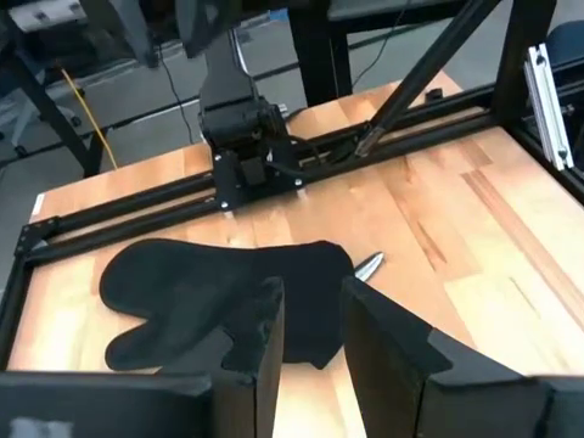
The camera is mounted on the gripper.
Query: In terms of depth, which comes first from the camera: point (168, 128) or point (149, 84)?
Result: Point (168, 128)
Query: In terms of depth, which comes first from the camera: point (497, 413) or point (55, 265)?
Result: Point (497, 413)
Query: In terms of depth, which comes first from the camera: point (520, 167) or point (27, 194)?
Result: Point (520, 167)
Query: Give me the range from the camera to point (540, 293). Give it in millimetres.
Result: ~404 millimetres
Query: I'm wondering how far point (55, 265) is from point (149, 84). Give it in millimetres.
Result: ~2472 millimetres
